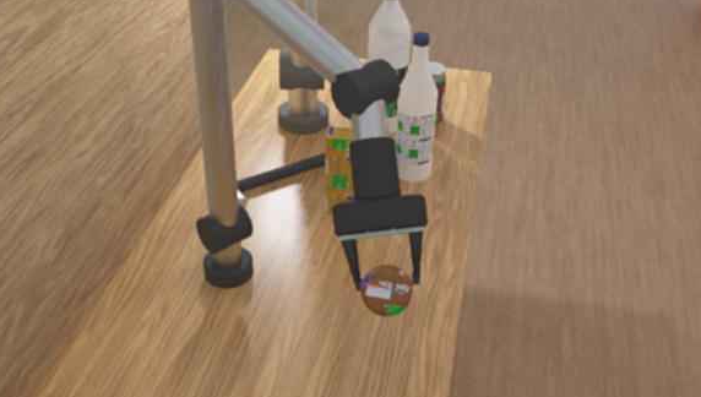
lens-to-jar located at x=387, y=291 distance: 1.0 meters.
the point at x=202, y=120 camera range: 1.2 meters.
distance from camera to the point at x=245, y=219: 1.4 meters.
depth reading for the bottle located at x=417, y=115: 1.6 meters.
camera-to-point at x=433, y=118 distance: 1.6 meters.
